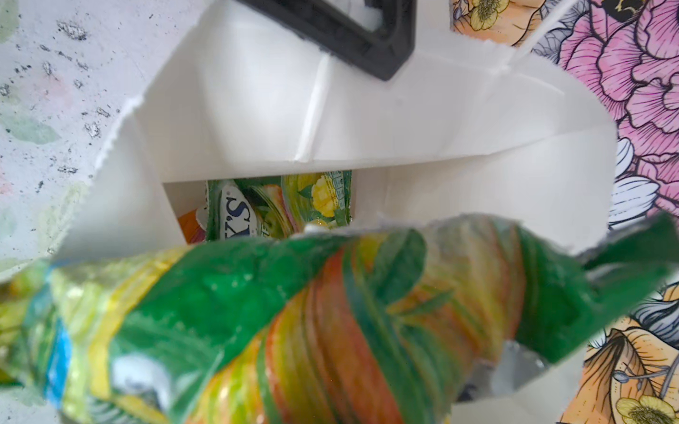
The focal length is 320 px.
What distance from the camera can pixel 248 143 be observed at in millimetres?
107

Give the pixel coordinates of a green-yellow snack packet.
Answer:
(270, 327)

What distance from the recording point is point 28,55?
239 mm

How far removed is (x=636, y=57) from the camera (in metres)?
0.365

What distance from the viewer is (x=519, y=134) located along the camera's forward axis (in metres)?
0.158

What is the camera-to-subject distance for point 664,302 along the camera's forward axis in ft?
1.203

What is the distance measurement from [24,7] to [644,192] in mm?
593

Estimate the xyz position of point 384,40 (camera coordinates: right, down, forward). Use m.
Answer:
(0.013, -0.047, 0.100)

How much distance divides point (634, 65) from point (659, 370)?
31.9cm

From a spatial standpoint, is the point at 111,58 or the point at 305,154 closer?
the point at 305,154

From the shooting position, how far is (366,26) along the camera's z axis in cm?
9.7

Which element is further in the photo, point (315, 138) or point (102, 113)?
point (102, 113)

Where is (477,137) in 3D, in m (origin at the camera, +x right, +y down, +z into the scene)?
(0.062, -0.031, 0.153)

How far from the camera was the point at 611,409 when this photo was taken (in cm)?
41.9

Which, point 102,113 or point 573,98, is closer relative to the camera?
point 573,98

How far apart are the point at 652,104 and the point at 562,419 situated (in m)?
0.405

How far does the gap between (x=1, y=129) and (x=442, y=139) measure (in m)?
0.312

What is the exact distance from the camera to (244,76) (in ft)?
0.304
